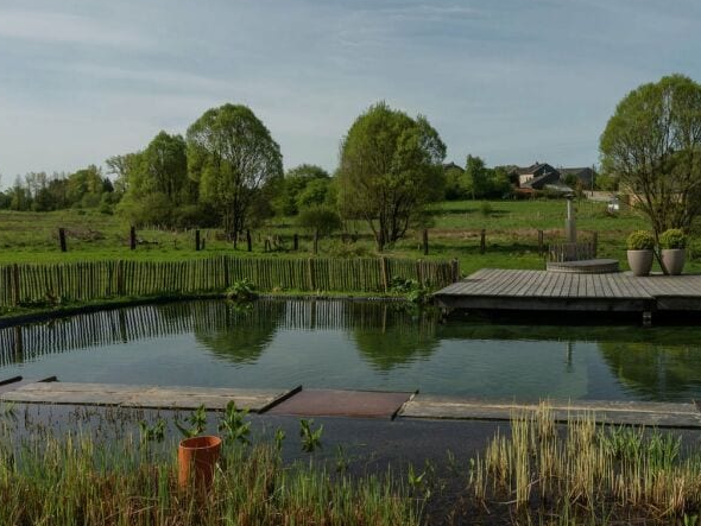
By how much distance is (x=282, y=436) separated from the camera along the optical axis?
16.3 feet

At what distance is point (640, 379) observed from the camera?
958 centimetres

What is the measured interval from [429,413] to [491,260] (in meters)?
18.4

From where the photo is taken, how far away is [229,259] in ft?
62.9

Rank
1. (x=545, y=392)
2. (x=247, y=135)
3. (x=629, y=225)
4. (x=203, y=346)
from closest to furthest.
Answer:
1. (x=545, y=392)
2. (x=203, y=346)
3. (x=247, y=135)
4. (x=629, y=225)

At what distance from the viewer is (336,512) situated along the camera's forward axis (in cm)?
398

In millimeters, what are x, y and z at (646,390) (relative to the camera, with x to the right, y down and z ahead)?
(3537, 1530, 8917)

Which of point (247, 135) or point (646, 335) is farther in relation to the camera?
point (247, 135)

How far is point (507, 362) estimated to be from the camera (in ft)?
35.5

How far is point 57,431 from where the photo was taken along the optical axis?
6763 mm

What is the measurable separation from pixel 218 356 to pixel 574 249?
545 inches

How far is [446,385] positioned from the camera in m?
9.39

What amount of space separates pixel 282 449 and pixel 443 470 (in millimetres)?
1253

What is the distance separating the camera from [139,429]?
6733 mm

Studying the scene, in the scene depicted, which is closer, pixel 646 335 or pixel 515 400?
pixel 515 400

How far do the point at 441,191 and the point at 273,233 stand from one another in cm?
889

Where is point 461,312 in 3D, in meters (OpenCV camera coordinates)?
(2.25, 1.01, 15.61)

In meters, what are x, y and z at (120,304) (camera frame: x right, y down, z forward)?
(-4.46, 0.84, 16.70)

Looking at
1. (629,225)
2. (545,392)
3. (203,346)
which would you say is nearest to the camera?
(545,392)

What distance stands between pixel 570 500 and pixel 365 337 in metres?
8.82

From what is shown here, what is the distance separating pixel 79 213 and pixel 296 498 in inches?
2309

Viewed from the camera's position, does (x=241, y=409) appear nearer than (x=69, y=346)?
Yes

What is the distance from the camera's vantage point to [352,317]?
15.7 meters
